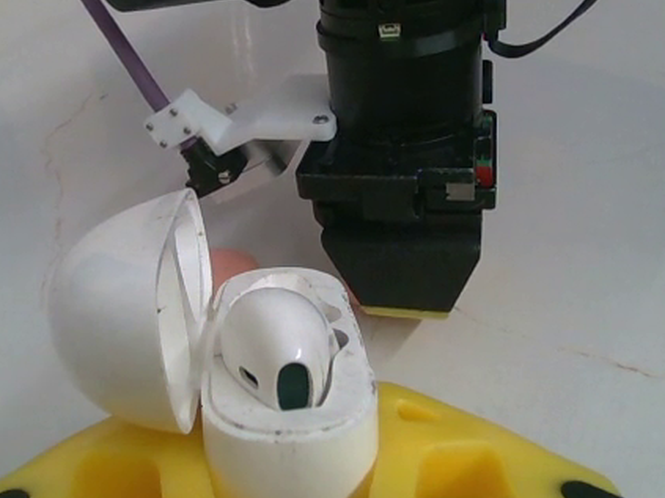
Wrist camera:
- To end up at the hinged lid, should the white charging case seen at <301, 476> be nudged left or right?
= left
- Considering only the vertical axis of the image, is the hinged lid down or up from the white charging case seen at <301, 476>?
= up
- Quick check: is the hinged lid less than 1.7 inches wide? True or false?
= true
